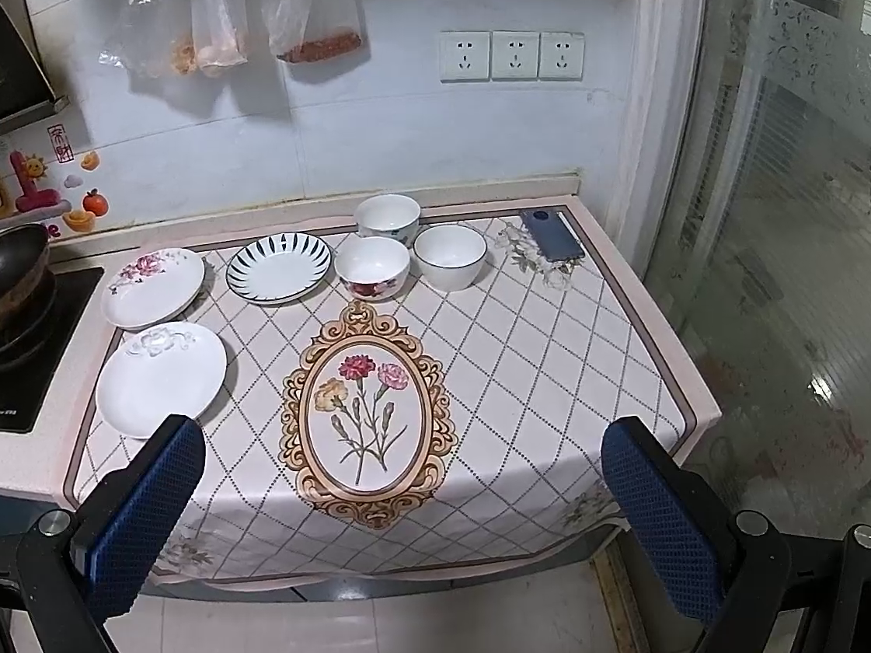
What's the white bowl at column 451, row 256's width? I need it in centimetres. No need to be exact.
Something like 12 cm.
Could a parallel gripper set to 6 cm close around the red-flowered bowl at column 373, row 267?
No.
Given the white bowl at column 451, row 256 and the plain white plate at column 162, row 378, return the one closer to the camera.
The plain white plate is the nearer one.
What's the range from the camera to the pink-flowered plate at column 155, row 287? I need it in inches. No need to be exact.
32 in, roughly.
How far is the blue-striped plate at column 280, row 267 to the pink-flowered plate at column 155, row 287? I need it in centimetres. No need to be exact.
I'd say 24 cm.
